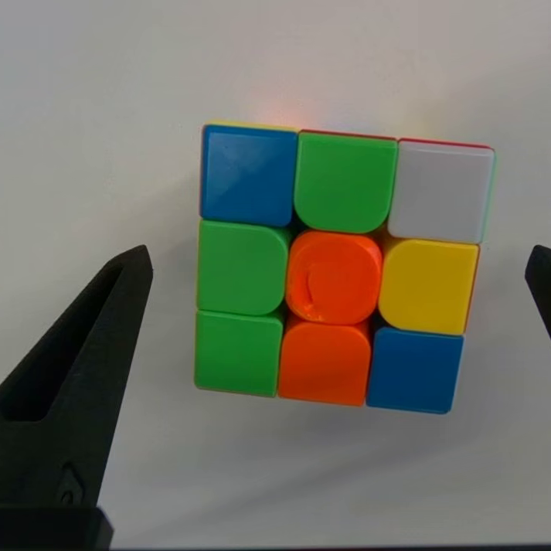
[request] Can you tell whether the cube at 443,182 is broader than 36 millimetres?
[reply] no
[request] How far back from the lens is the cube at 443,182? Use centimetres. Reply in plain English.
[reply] The estimated depth of the cube at 443,182 from the camera is 9.4 centimetres.
